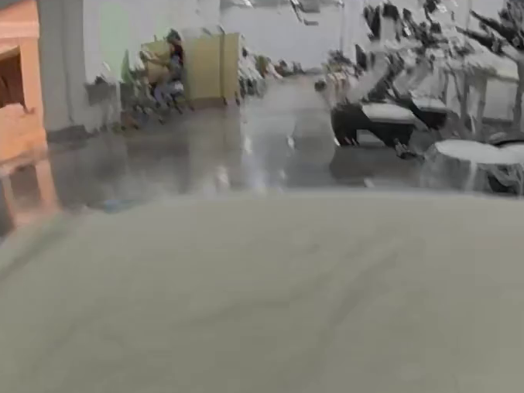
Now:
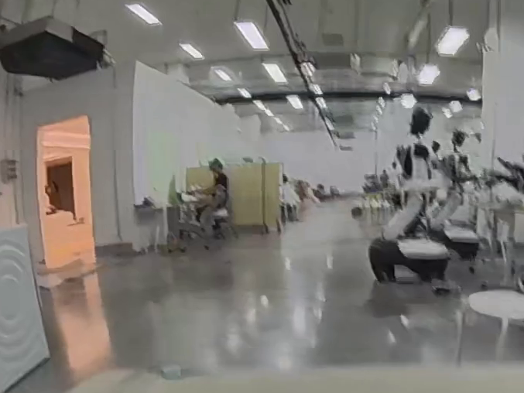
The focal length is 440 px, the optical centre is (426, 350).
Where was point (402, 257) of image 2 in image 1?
[366, 120]
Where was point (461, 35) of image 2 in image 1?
out of view
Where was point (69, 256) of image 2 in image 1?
[20, 147]
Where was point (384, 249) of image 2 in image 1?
[347, 112]
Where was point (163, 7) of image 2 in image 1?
out of view
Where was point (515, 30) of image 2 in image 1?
out of view
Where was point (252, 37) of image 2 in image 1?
out of view
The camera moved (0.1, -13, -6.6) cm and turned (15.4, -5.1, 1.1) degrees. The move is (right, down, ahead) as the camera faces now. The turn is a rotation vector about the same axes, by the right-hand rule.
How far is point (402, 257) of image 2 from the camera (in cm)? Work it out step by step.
Match in image 1: (366, 120)
Lens distortion: too large to triangulate
Estimated depth ~ 378.1 cm
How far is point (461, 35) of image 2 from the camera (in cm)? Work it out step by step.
Match in image 1: out of view, so can't triangulate
Estimated depth ~ 594.3 cm
